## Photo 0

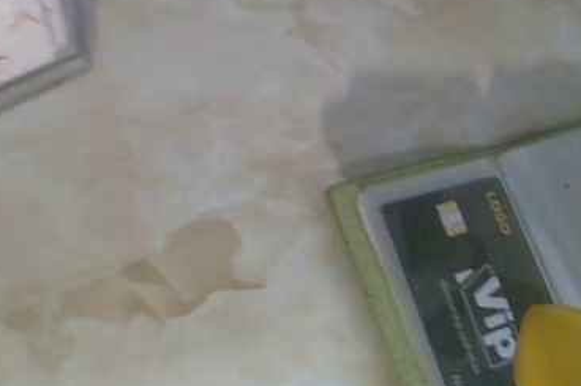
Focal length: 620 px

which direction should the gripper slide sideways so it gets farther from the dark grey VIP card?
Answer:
left
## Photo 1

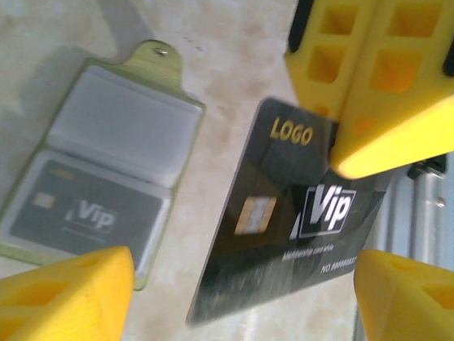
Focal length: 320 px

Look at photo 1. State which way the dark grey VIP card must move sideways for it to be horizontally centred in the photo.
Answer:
right
